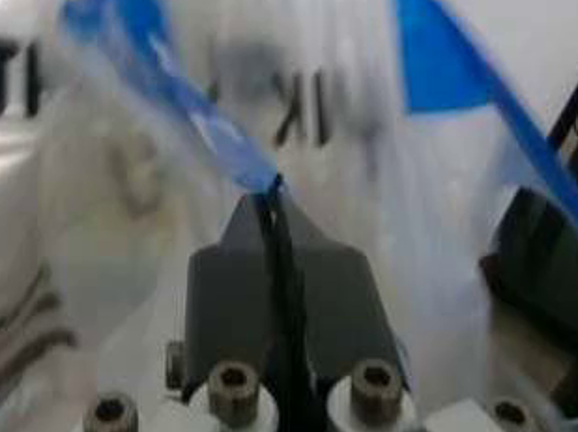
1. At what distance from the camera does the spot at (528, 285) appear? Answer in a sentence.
The spot at (528, 285) lies at roughly 1.210 meters from the camera.
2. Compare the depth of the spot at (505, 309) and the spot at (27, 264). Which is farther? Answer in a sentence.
Comparing how far the spot at (505, 309) and the spot at (27, 264) are from the camera, the farther is the spot at (505, 309).
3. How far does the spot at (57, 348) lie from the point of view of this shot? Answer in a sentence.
The range from the camera to the spot at (57, 348) is 0.441 meters.
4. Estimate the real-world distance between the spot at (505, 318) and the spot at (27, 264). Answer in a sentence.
distance from the spot at (505, 318) to the spot at (27, 264) is roughly 1.024 meters
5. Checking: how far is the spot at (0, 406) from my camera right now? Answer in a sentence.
The camera's distance to the spot at (0, 406) comes out to 0.411 meters.
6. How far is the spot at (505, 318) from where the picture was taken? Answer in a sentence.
The spot at (505, 318) lies at roughly 1.201 meters from the camera.
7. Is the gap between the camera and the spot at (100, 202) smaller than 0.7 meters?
yes
